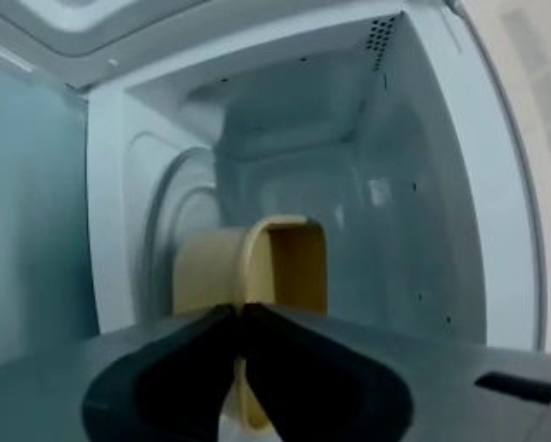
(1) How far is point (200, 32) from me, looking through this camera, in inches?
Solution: 4.4 in.
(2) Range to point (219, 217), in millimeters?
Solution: 284 mm.
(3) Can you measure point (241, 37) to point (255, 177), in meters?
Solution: 0.273 m.
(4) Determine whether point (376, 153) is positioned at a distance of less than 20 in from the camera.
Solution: Yes.
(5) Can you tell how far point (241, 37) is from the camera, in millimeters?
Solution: 119 mm.
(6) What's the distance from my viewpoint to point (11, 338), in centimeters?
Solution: 9.1 cm.
